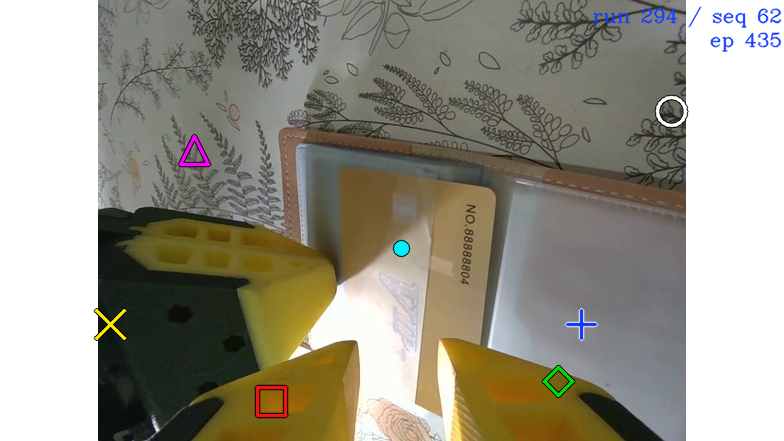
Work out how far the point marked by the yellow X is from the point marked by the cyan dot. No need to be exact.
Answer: approx 8 cm
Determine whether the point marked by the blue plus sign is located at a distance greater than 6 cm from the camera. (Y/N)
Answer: Y
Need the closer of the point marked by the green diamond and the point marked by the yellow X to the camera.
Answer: The point marked by the green diamond is the nearer one.
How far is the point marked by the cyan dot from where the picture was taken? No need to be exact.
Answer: It's 12 cm away.
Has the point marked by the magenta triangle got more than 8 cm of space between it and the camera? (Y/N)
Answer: Y
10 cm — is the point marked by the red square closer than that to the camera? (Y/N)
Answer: Y
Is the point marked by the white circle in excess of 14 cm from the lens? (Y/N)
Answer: N
